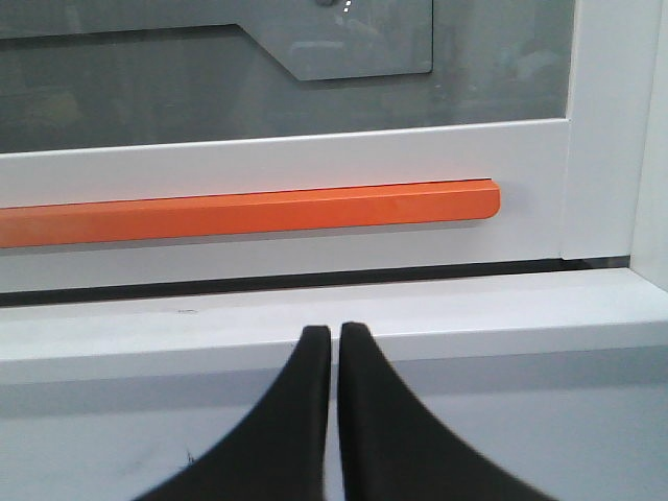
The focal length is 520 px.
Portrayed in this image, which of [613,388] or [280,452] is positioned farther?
[613,388]

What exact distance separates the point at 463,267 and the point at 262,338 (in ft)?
0.54

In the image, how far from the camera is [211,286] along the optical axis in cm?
39.7

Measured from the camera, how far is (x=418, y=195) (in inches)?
13.76

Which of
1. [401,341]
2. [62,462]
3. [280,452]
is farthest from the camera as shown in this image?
[62,462]

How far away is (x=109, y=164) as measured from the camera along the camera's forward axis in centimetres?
35.6

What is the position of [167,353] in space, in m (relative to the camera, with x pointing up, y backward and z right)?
(-0.076, -0.336, -0.108)

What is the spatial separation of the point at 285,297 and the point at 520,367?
169 mm

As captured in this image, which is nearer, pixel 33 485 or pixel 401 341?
pixel 401 341

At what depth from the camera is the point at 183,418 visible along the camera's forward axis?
0.36 metres

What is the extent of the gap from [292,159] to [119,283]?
16.0cm

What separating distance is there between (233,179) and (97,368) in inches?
6.06

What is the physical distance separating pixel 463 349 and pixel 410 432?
28.2 cm

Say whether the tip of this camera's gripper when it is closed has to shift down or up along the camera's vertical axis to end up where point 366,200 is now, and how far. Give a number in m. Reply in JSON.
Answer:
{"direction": "up", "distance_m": 0.054}

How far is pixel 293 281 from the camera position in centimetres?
39.8

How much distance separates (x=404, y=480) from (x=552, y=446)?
345 mm

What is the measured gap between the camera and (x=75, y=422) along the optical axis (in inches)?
13.99

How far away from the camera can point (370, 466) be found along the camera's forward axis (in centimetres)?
6.8

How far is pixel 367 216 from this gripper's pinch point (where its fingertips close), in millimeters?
238

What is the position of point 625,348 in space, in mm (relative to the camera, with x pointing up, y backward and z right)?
(-74, -341, 191)

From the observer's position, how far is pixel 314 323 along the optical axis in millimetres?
348

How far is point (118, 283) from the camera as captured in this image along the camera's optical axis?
0.38 meters

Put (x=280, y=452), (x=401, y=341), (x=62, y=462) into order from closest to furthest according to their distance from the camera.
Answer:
1. (x=280, y=452)
2. (x=401, y=341)
3. (x=62, y=462)

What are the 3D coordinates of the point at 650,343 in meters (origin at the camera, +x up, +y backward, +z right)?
(-0.069, -0.334, 0.203)

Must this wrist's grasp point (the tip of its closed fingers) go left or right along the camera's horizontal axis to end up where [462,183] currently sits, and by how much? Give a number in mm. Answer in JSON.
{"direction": "right", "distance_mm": 90}

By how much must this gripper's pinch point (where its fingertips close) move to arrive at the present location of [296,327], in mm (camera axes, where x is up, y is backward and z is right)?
(-32, -227, -25)
